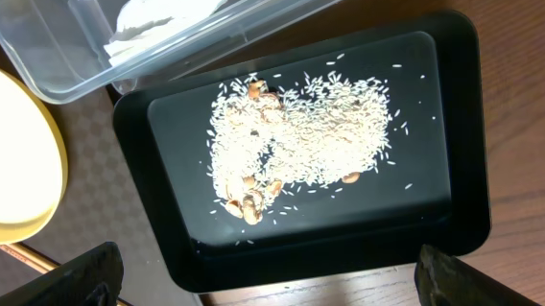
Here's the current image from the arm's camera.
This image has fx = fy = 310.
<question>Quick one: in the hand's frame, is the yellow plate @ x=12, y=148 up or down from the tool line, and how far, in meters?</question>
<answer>You'd move 0.048 meters down.</answer>
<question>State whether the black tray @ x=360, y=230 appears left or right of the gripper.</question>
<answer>My answer: right.</answer>
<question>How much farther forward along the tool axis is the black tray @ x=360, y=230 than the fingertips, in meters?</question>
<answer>0.167 meters from the fingertips.</answer>
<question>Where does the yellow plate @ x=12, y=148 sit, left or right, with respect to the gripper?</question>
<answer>That's left.</answer>
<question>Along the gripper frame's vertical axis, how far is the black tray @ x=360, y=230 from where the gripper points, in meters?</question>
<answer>You'd move 0.114 meters down.</answer>
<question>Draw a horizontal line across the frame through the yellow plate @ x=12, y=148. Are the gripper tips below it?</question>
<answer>Yes.</answer>
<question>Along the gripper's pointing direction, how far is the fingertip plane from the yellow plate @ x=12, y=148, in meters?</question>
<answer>0.208 meters along the approach axis.</answer>
